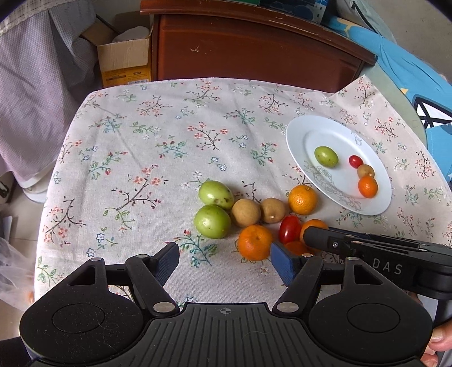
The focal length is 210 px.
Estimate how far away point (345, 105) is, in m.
0.413
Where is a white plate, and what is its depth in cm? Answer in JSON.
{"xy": [306, 133], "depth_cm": 31.3}
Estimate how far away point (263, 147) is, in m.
0.284
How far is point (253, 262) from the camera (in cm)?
18.8
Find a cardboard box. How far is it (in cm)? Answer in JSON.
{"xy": [124, 63], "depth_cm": 37.5}
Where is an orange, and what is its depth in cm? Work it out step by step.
Pixel: (254, 240)
Opposite edges: (251, 260), (258, 225)
Size in the image = √((258 − 251)² + (260 − 225)²) = 36 px
Physical size ≈ 3.2 cm
Depth = focal length × physical size ÷ size in the image = 210 × 3.2 ÷ 36 = 18.7 cm
